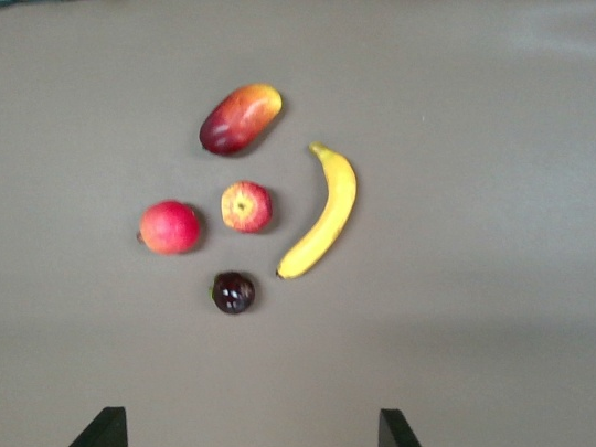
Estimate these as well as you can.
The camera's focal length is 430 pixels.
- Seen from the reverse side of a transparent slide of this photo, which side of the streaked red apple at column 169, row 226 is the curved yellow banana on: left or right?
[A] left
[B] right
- [A]
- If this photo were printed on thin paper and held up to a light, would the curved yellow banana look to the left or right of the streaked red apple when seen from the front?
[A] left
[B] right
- [B]
